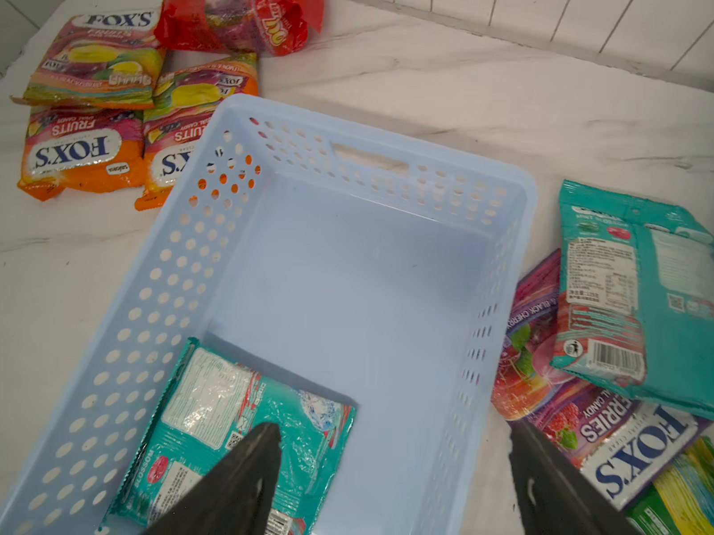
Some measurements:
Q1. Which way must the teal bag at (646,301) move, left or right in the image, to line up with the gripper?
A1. left

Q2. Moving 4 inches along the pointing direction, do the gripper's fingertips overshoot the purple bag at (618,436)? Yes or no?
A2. Yes

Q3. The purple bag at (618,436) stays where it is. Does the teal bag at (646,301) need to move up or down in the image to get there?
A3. down

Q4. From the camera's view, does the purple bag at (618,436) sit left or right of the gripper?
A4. right

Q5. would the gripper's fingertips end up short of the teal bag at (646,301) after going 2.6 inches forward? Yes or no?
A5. Yes

